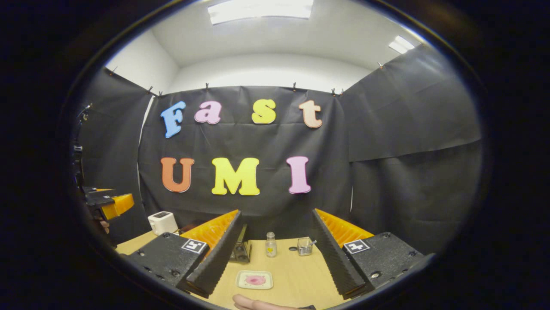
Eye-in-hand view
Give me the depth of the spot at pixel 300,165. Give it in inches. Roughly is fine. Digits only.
40
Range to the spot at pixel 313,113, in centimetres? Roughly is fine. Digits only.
111
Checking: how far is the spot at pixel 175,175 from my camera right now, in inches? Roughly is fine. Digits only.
33
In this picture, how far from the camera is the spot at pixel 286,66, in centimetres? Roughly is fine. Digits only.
128
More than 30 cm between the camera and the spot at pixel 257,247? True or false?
true
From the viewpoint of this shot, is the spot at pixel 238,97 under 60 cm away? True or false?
false
